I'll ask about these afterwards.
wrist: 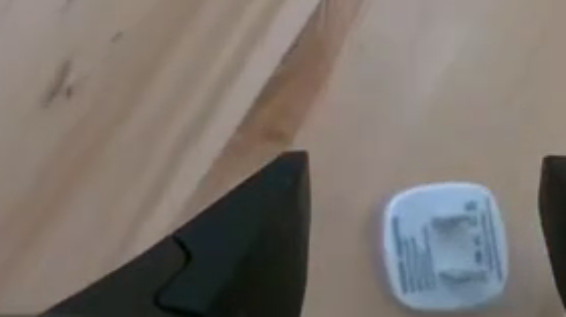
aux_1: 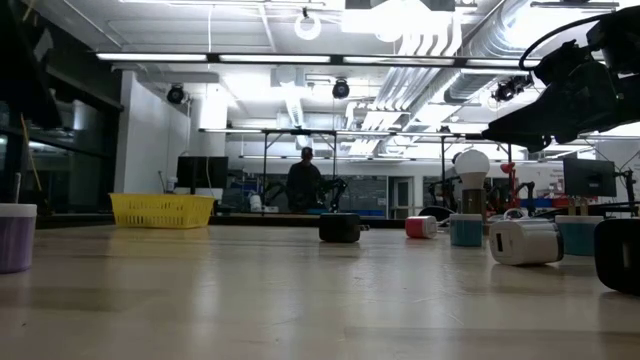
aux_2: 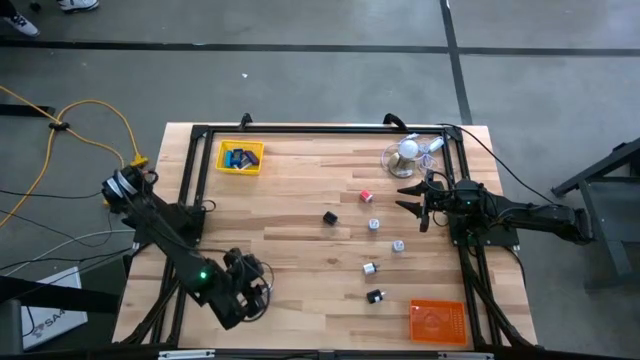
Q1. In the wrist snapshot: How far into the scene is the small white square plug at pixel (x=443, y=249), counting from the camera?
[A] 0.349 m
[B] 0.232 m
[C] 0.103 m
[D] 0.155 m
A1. D

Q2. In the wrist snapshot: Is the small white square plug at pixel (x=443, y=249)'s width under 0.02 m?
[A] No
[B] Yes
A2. A

